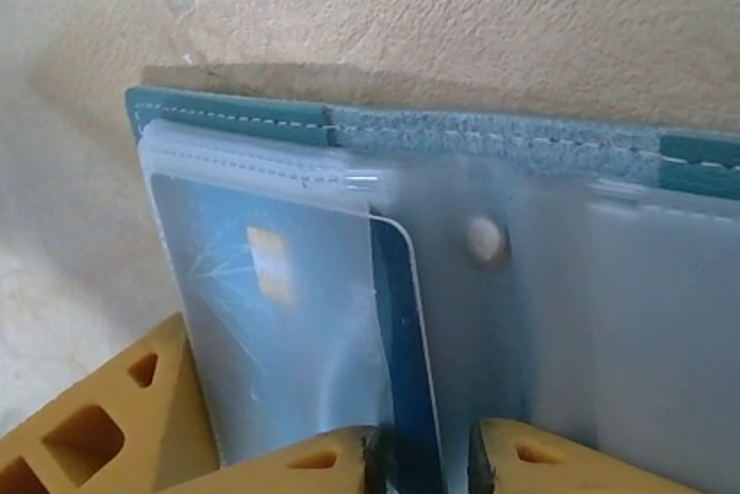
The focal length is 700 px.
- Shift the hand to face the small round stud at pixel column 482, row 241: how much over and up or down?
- Approximately 0.006 metres right and 0.031 metres up.
